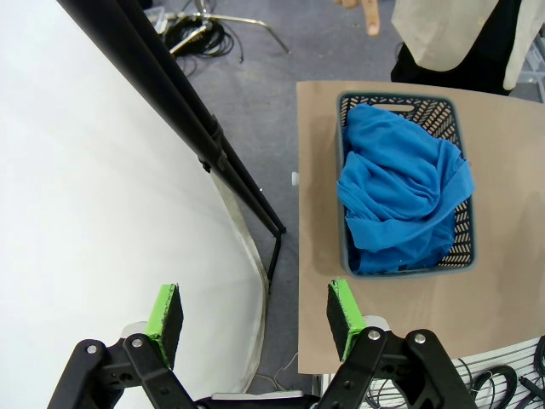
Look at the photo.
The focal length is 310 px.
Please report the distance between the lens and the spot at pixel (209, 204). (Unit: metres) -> Around 1.196 metres.
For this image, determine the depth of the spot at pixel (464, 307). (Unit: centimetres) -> About 51.3 centimetres from the camera.
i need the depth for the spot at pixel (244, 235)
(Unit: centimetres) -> The depth is 142.0 centimetres.
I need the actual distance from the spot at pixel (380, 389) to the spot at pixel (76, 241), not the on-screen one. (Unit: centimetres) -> The distance is about 68.5 centimetres.
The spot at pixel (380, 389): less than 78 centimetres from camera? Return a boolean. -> true
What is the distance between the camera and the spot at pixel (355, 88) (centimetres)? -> That's 61.5 centimetres.
